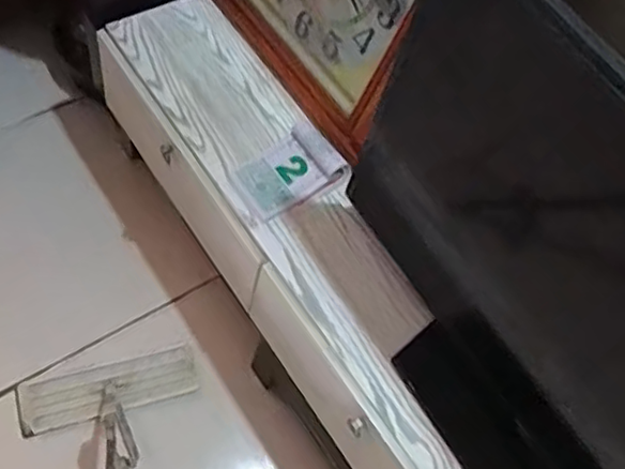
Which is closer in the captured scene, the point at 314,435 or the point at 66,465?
the point at 66,465

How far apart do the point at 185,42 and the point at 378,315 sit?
654 millimetres

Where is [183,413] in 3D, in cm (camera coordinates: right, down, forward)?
(-28.2, 39.2, 145.8)

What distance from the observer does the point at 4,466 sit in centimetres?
128.1

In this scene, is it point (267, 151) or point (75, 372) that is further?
point (75, 372)

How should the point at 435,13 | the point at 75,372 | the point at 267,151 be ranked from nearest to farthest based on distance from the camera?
the point at 435,13 < the point at 267,151 < the point at 75,372

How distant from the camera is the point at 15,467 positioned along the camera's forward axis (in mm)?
1280

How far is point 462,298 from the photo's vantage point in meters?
1.07

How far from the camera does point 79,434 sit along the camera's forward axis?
1298mm

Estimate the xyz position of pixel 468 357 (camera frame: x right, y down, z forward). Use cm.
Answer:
(24.2, 19.0, 105.1)

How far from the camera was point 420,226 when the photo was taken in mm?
1082

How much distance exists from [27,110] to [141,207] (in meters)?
0.38

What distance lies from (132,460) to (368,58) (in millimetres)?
805

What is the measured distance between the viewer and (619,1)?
957mm

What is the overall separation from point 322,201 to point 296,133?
0.445ft

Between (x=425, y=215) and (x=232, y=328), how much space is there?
570mm

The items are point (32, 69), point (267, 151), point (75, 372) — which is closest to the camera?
point (267, 151)

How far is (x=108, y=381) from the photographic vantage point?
1.35 meters

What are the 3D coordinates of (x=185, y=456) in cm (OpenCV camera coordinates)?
(-27.3, 47.9, 143.7)

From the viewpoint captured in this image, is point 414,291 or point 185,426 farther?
point 185,426

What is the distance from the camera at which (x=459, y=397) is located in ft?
3.42

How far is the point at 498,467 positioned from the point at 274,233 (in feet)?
1.66

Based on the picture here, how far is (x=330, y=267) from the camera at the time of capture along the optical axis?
1120 millimetres
